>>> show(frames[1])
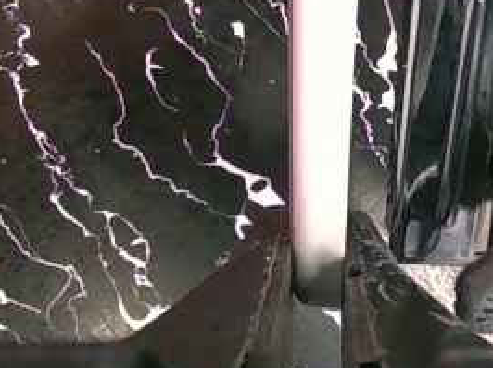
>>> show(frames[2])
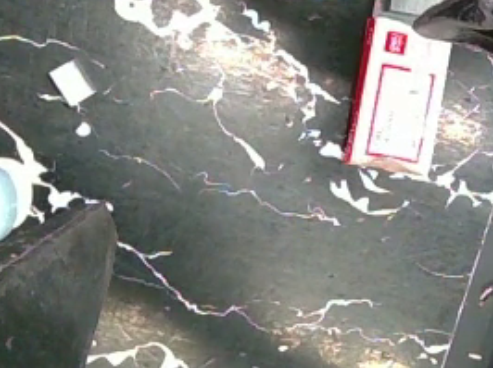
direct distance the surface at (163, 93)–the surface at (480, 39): 14 cm
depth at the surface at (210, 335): 33 cm
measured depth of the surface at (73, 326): 14 cm
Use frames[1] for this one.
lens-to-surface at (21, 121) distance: 30 cm
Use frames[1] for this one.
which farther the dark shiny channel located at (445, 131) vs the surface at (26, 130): the surface at (26, 130)
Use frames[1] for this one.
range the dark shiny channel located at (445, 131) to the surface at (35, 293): 22 cm
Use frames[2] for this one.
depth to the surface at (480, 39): 28 cm
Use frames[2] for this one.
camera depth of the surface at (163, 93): 32 cm
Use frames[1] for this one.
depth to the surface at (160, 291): 30 cm
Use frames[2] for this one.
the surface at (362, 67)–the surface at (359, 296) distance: 11 cm
